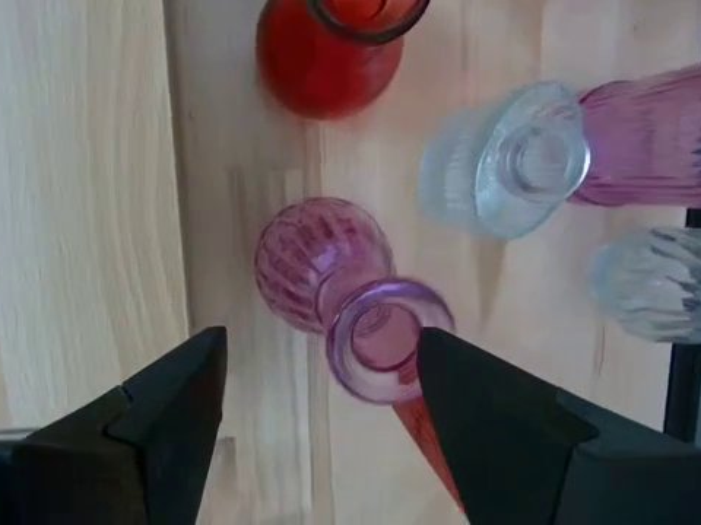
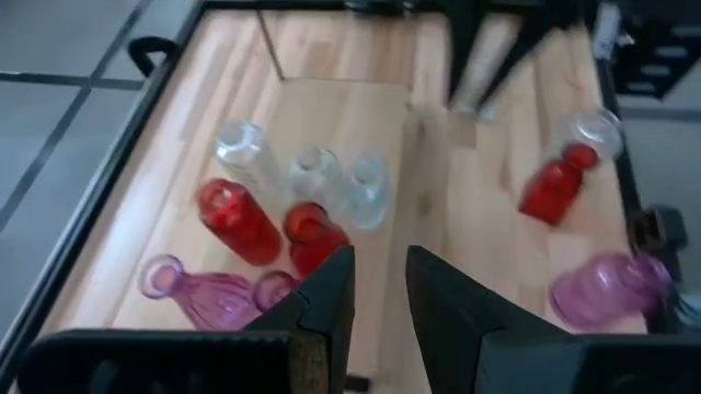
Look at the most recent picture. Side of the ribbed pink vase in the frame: right.
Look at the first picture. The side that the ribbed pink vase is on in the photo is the right.
